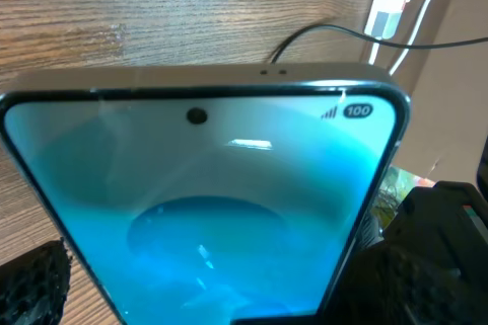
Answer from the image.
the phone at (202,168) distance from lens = 6.7 centimetres
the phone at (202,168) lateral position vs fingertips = 0.4 centimetres to the left
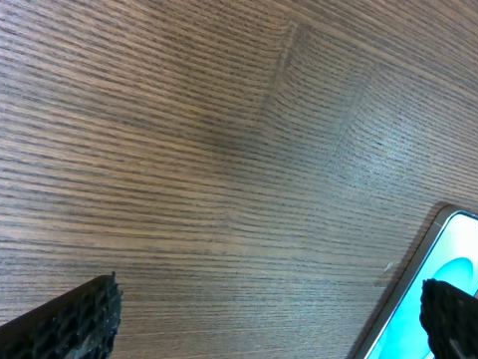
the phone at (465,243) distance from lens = 19.0 centimetres
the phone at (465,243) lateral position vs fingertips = 11.3 centimetres to the right
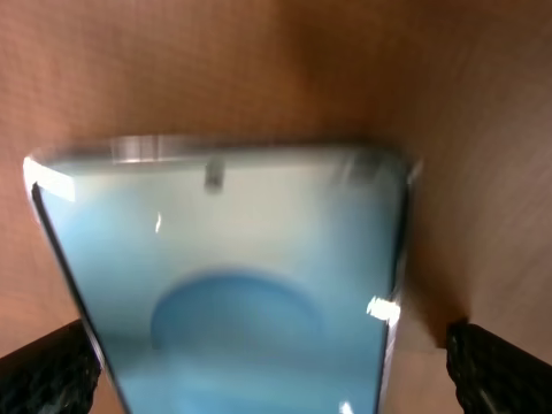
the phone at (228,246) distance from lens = 7.3 centimetres
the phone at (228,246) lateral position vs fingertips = 0.9 centimetres to the left
